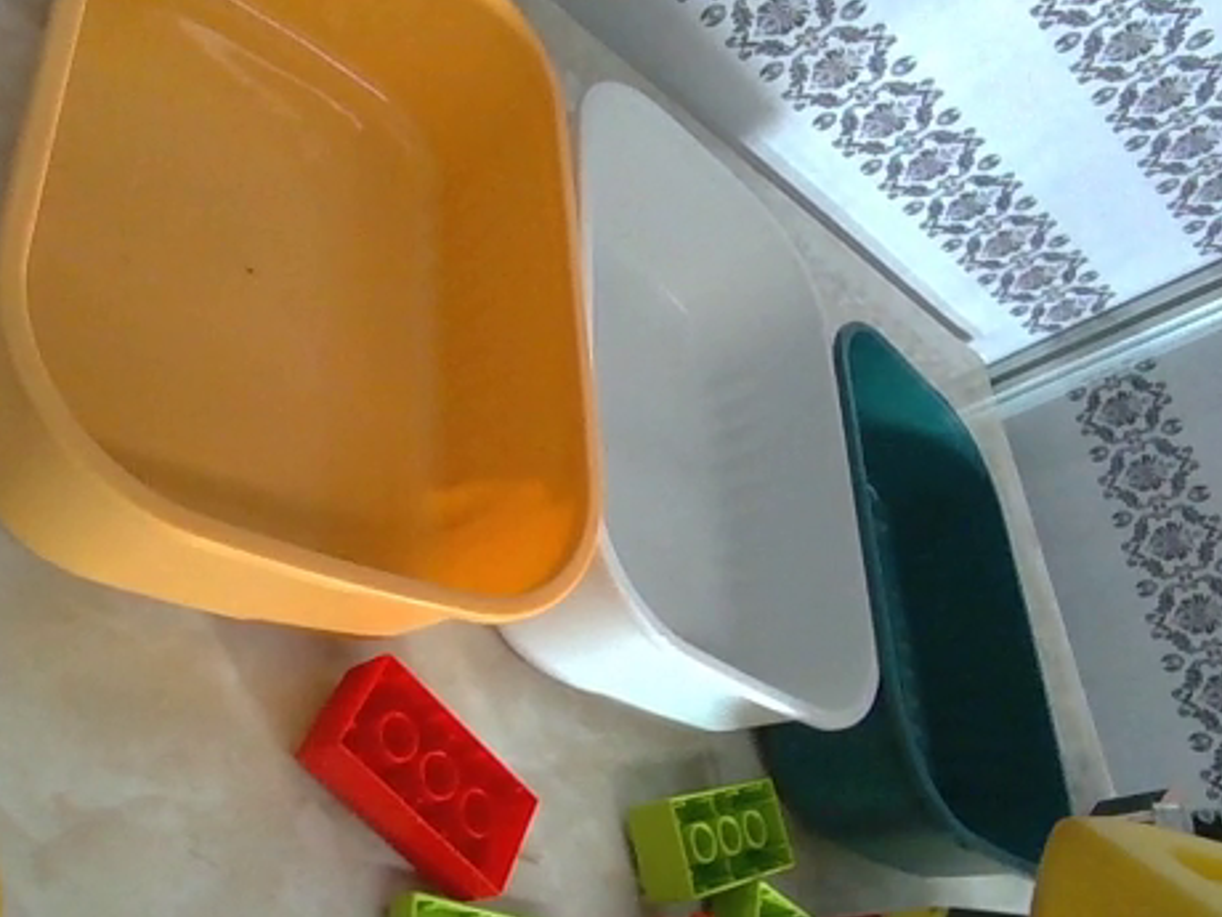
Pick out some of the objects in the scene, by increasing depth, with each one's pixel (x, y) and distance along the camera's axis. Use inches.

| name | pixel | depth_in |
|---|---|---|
| red toy brick | [383, 742] | 10.9 |
| green toy brick | [702, 843] | 13.8 |
| white plastic bin | [726, 583] | 17.3 |
| dark green plastic bin | [955, 764] | 20.1 |

